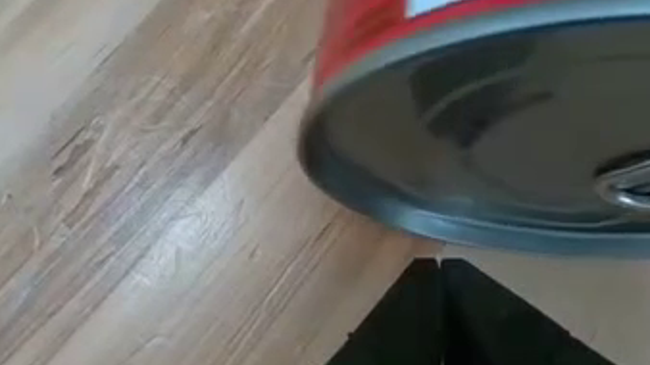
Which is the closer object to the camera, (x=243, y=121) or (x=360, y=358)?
(x=360, y=358)

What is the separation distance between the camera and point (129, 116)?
0.129 m

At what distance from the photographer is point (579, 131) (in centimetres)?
7.1

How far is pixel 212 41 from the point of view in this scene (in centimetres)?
13.4

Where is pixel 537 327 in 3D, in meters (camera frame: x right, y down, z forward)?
(0.026, 0.018, 0.075)

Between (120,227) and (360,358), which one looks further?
(120,227)

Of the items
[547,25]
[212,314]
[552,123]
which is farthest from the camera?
[212,314]

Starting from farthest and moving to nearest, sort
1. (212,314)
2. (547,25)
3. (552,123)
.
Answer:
(212,314) > (552,123) > (547,25)

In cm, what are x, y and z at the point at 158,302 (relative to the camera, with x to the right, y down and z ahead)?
(-3.0, 2.2, 11.9)

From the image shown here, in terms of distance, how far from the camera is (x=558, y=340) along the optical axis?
0.071 meters

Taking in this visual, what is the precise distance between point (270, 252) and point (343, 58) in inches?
2.55

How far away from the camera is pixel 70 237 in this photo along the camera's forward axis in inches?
4.80

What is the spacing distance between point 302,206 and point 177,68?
1.53 inches

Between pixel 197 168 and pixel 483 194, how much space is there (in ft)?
0.193

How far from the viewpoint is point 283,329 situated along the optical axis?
11.9 cm

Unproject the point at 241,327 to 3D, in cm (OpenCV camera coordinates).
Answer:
(-1.5, 2.7, 11.9)

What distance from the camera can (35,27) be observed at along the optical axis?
133 mm

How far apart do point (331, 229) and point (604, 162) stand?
2.32 inches

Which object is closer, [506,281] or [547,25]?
[547,25]

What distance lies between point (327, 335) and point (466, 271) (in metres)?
0.035

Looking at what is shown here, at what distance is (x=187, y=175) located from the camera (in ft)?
0.414

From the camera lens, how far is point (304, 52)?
0.440ft

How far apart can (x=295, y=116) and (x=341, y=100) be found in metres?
0.063
